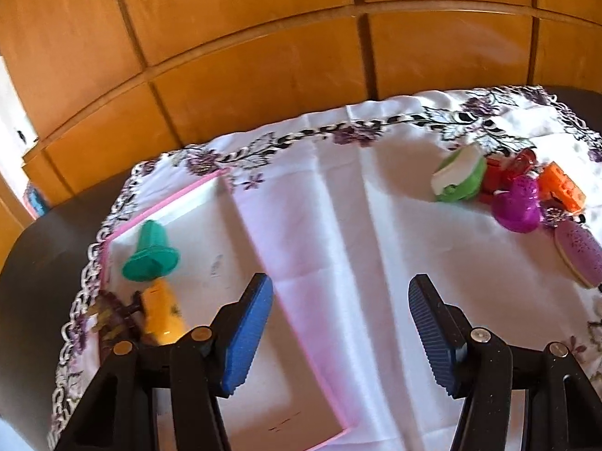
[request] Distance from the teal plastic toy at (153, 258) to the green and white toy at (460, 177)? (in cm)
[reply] 30.9 cm
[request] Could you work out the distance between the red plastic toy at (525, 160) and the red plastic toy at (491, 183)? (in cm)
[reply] 6.9 cm
